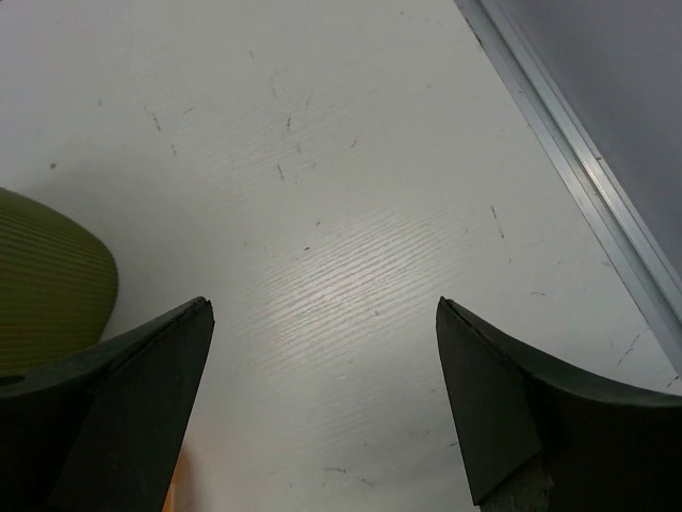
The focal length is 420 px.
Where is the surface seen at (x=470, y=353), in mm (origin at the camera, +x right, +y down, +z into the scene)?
(34, 24, 111)

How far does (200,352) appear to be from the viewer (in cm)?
13.7

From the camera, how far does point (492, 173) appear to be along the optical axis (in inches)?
12.12

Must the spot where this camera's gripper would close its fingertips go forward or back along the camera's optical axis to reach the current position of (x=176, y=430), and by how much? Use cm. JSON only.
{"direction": "back", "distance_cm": 3.2}

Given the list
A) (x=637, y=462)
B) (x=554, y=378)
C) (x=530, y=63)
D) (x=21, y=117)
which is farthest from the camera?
(x=21, y=117)

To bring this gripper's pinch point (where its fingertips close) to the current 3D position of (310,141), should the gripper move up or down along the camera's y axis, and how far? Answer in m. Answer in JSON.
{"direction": "up", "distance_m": 0.116}

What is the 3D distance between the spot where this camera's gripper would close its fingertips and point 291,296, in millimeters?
175

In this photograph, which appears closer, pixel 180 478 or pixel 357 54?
pixel 180 478

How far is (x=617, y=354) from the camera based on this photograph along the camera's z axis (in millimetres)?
269

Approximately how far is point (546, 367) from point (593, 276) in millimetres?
233

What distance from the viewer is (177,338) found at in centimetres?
11.7

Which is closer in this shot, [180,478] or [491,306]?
[491,306]

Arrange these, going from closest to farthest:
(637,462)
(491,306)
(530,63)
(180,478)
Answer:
(637,462), (491,306), (180,478), (530,63)

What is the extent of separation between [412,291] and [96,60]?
379 mm

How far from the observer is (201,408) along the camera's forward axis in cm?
32.0

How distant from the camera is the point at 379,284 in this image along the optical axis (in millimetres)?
309

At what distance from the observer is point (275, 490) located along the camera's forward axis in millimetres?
297

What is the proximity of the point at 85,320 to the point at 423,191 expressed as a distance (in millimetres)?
283

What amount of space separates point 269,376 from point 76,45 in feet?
1.254

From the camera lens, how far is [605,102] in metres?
0.306

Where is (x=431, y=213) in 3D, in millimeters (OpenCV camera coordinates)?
(67, -36, 312)

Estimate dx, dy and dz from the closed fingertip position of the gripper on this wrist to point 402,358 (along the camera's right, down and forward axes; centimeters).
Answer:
(5.0, 5.2, 14.7)

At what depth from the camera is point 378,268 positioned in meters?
0.312

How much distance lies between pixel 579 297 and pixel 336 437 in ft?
0.636

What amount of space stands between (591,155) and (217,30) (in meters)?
0.340

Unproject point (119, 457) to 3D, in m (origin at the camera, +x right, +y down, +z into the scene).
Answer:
(-0.047, 0.041, 0.088)

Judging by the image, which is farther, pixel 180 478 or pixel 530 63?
pixel 530 63
